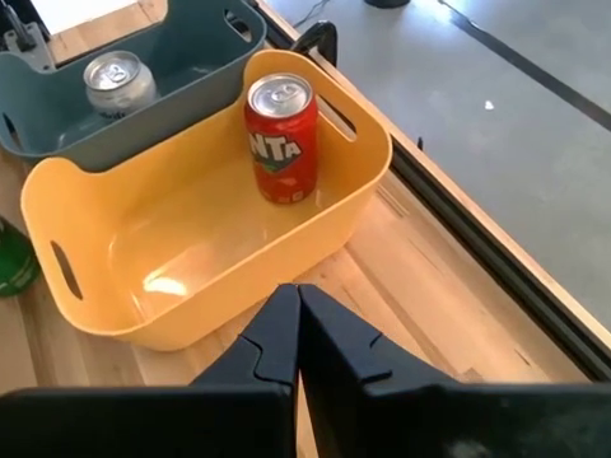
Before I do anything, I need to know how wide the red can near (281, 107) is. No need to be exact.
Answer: approximately 6 cm
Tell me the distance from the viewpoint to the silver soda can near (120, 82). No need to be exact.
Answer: approximately 39 cm
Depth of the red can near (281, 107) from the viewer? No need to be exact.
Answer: approximately 34 cm
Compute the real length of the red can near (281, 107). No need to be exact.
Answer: approximately 12 cm
